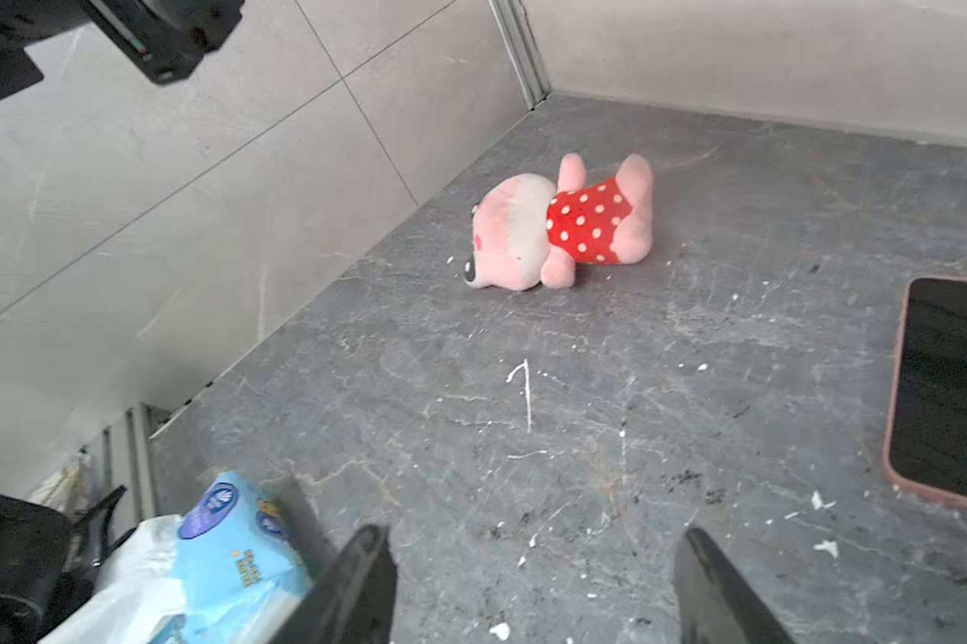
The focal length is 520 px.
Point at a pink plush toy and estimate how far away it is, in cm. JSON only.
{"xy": [541, 226], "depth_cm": 48.7}
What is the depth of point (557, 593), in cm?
32.0
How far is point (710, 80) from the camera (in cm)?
62.9
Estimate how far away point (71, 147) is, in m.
0.55
